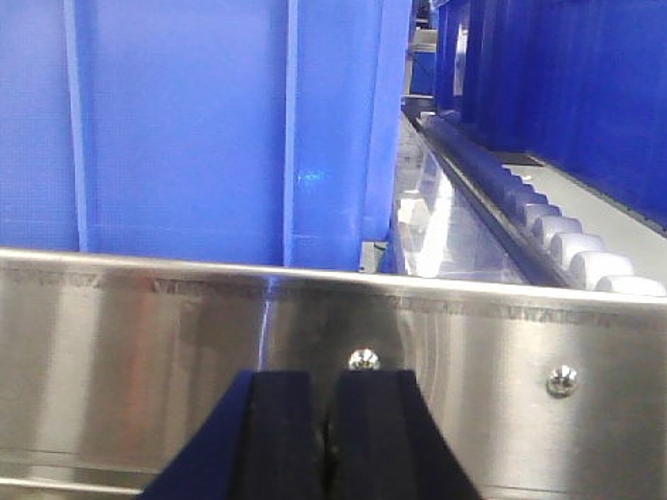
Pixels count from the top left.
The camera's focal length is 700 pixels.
- What is the distance between the camera and the spot at <424, 353>, in metres? Format: JSON
- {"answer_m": 0.209}
- At what distance from the camera does the blue bin @ <640, 78> appear, in metres? Format: JSON
- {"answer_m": 0.387}
- Tell me the distance from the camera to the shelf beam @ <89, 349>. Measure in metres. Format: JSON
- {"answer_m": 0.219}
- Is the spot at <541, 152> set back farther from the camera than the spot at <259, 434>? Format: JSON
- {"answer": true}
- How far is the spot at <313, 221> from me, looking through this camera, in metres? Format: JSON
- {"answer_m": 0.236}
- How do the spot at <238, 390> and the spot at <265, 322> compare, which is closer to the camera? Format: JSON
- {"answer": "spot at <238, 390>"}
